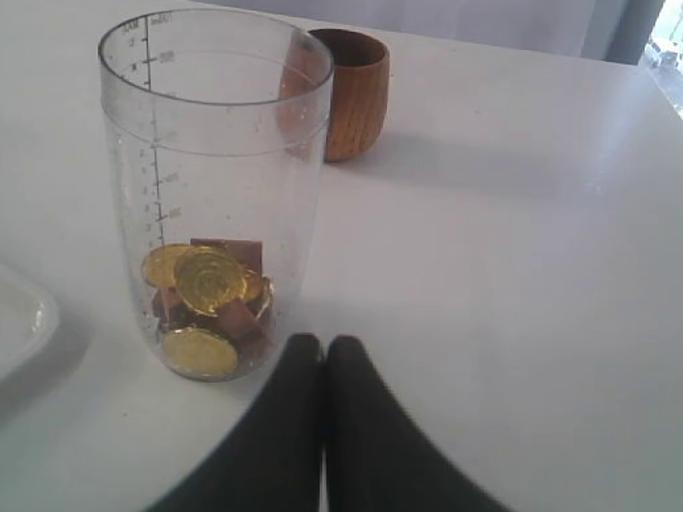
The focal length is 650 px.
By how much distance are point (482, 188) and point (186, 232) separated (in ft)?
0.950

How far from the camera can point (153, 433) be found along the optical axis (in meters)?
0.292

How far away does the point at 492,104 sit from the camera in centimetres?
59.3

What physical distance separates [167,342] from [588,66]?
57.4cm

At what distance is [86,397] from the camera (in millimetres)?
301

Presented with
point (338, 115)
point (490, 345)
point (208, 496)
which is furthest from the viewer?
point (338, 115)

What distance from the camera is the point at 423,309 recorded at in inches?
14.75

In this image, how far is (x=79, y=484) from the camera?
0.883 feet

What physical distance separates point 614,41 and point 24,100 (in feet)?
2.132

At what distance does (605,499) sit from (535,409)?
4.9 cm

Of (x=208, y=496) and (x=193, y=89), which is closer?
(x=208, y=496)

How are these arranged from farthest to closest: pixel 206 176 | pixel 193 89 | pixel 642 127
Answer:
pixel 642 127
pixel 193 89
pixel 206 176

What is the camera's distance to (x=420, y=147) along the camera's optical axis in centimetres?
51.8

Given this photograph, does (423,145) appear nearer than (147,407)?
No

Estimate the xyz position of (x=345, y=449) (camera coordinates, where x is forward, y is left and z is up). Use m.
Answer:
(0.083, 0.000, -0.024)

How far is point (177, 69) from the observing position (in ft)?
0.887

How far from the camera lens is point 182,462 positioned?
28.3cm

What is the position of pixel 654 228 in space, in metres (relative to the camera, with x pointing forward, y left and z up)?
(0.468, -0.219, 0.019)

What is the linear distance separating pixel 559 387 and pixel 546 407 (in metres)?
0.017

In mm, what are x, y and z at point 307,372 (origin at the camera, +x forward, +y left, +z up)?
(101, 5, -18)

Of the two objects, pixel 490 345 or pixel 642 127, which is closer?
pixel 490 345

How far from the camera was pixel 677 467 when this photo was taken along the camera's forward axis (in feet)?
1.036

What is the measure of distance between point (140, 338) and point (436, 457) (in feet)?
0.903
